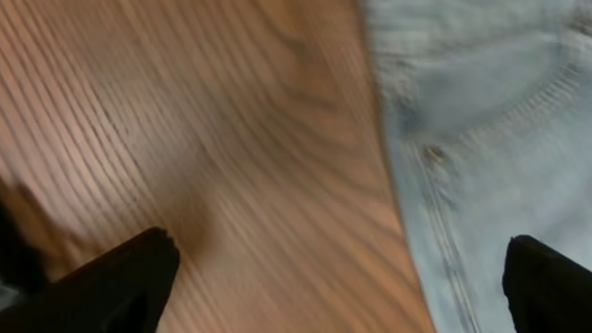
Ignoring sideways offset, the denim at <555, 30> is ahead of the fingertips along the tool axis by 15.7cm.
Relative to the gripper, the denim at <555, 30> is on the right.
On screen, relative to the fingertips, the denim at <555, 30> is higher.
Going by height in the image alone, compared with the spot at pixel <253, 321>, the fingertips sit higher.
